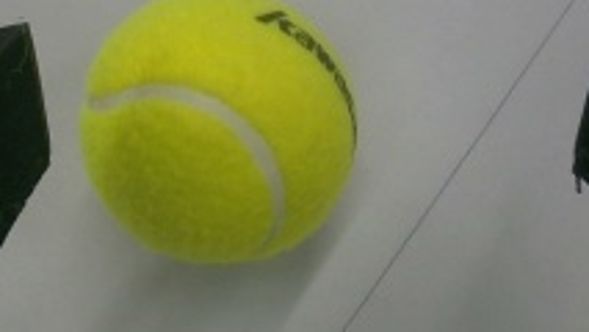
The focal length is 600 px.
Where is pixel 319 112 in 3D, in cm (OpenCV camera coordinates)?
(0.5, -1.2, 12.7)

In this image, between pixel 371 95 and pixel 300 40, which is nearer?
pixel 300 40

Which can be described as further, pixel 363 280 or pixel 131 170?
pixel 363 280

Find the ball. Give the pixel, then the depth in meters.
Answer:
[222, 123], 0.117 meters

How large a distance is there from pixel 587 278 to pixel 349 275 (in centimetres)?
7.2

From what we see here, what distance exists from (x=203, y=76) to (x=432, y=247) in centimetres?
9.6

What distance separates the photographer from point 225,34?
0.394ft

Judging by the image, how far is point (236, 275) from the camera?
171 millimetres

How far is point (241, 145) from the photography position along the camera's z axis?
0.388ft

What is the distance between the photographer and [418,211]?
0.600 ft

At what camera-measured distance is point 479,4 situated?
20.4cm

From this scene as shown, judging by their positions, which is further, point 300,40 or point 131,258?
point 131,258

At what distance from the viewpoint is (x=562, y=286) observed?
18.3 centimetres

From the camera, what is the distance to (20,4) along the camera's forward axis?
18.2 cm

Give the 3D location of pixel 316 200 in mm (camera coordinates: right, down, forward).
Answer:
(5, 7, 134)

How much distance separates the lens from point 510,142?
0.632 ft

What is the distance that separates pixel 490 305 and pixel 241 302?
0.235 feet

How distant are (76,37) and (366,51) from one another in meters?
0.092
